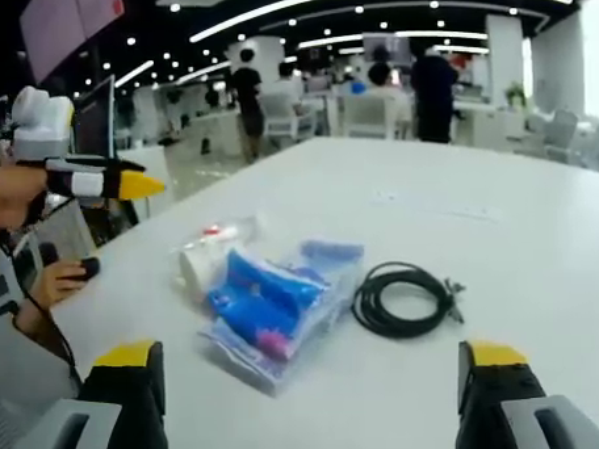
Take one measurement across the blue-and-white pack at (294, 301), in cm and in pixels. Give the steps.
True size: about 14.4 cm
Edge pixels: (233, 249), (329, 331)
Size in pixels = sqrt((329 - 233)^2 + (331 - 249)^2) = 126 px
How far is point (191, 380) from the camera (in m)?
0.23
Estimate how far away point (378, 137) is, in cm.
247.4
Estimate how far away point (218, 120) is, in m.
4.56
